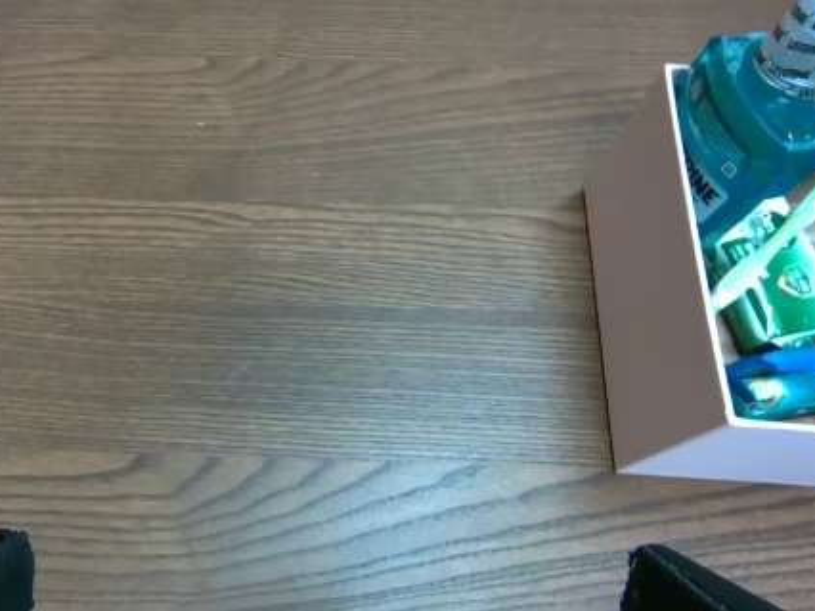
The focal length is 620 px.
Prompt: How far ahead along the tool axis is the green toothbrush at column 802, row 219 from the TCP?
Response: Roughly 26.3 centimeters.

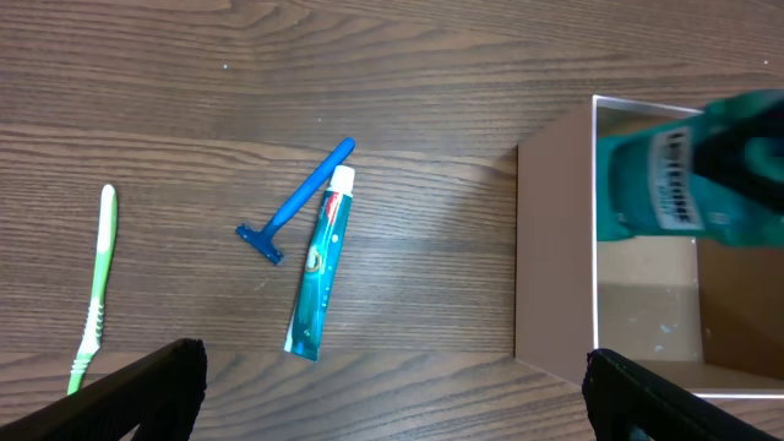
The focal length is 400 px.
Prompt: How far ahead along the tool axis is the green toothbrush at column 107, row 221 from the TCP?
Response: Roughly 18.3 centimeters.

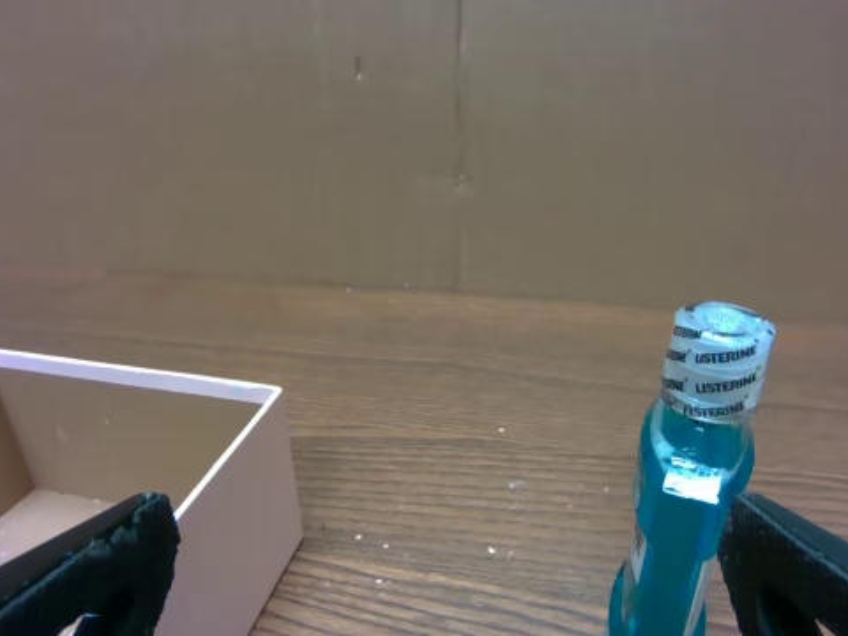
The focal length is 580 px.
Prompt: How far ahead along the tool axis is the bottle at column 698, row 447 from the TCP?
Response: Roughly 8.8 centimeters.

